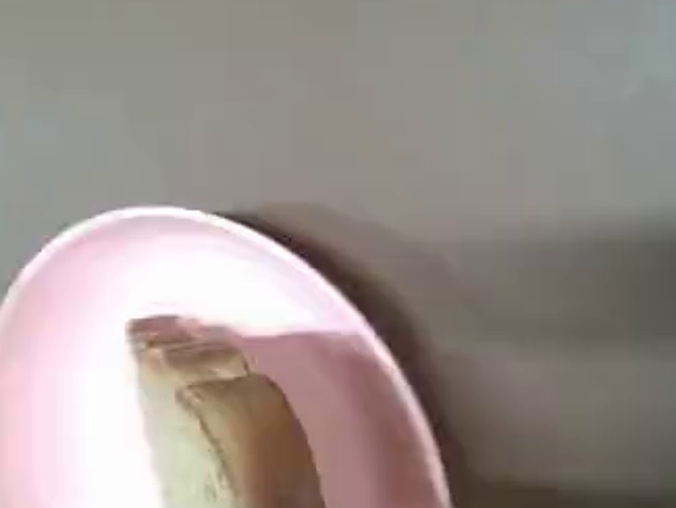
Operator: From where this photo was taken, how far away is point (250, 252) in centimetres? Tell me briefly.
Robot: Close to 24.8 cm.
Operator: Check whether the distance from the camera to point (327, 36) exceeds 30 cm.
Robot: no
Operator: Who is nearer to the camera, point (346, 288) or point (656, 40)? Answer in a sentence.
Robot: Point (656, 40) is nearer.
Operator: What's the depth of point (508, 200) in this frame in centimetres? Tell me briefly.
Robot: 22.9 cm or so.
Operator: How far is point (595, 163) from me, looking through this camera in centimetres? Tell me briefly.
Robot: Somewhere near 21.7 cm.
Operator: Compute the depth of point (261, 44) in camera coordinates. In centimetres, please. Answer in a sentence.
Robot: I'd say 26.4 cm.
